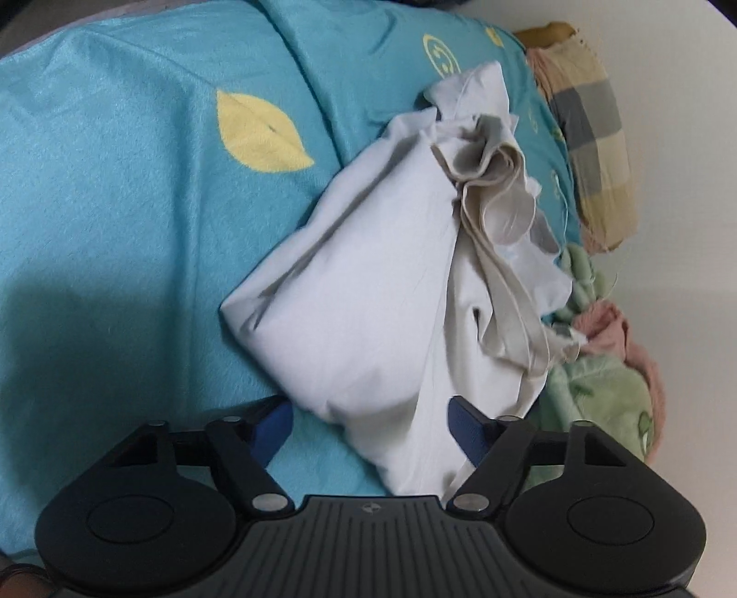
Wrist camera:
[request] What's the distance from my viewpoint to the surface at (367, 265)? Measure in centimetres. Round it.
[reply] I'd estimate 15 cm.
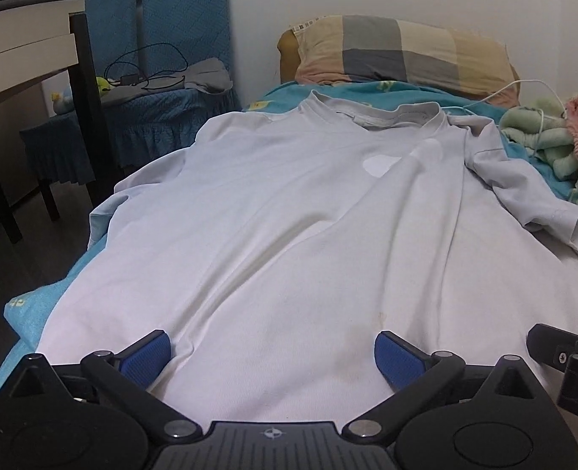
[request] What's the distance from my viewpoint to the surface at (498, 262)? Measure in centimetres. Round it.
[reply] I'd estimate 17 cm.
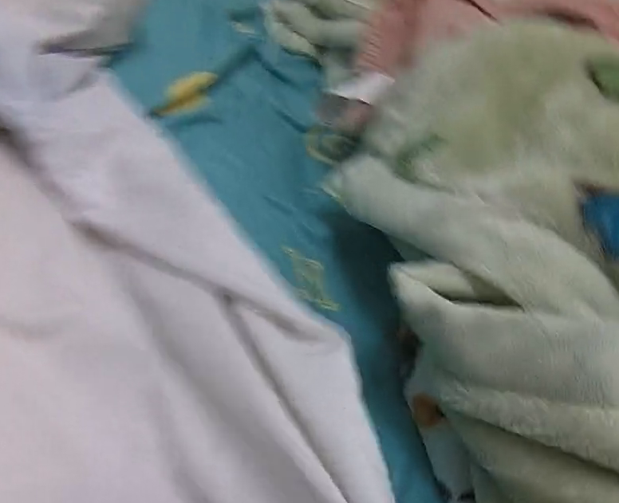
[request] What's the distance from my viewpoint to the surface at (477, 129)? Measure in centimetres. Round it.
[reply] I'd estimate 38 cm.
